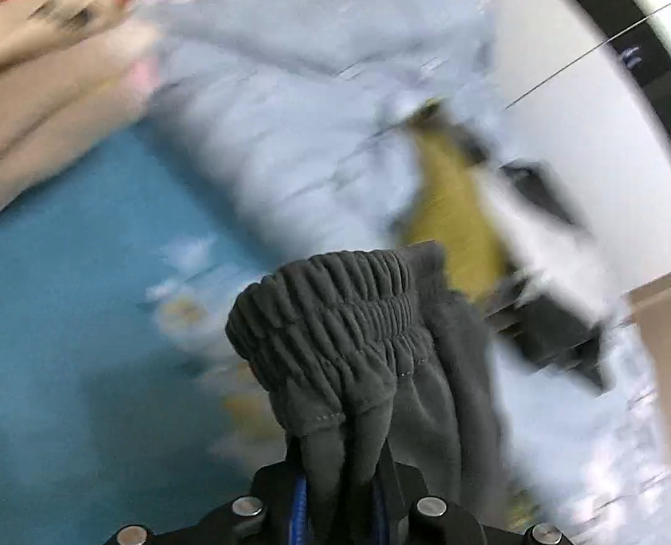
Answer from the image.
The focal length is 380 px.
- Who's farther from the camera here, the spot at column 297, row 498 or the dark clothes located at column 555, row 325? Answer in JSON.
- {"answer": "dark clothes located at column 555, row 325"}
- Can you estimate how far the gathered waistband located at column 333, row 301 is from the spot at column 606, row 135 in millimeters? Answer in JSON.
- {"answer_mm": 1475}
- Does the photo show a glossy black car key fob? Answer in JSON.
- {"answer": false}
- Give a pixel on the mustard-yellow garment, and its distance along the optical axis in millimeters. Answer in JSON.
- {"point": [450, 208], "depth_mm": 353}
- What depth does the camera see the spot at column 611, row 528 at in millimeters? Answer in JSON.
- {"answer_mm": 386}
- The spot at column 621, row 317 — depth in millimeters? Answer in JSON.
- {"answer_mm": 902}
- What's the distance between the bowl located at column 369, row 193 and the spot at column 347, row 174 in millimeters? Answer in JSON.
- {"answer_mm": null}
